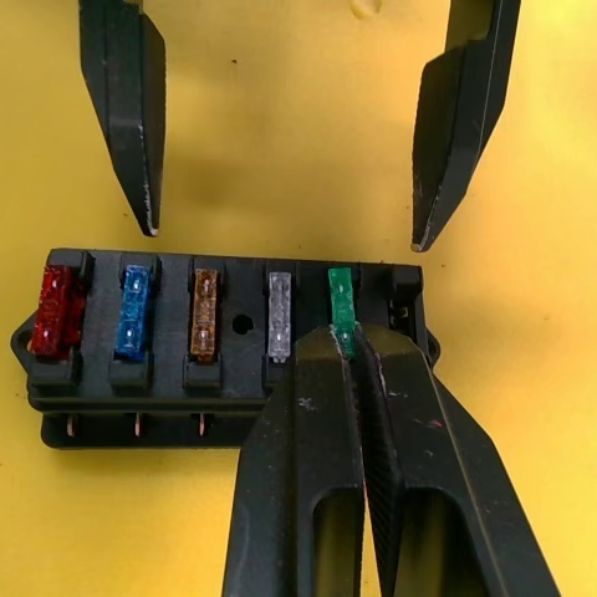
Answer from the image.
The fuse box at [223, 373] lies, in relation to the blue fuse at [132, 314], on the right side of it in the image.
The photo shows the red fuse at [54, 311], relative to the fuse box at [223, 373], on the left.
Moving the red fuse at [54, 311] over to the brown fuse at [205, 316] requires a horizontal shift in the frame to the right.
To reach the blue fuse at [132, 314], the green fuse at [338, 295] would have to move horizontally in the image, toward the left.
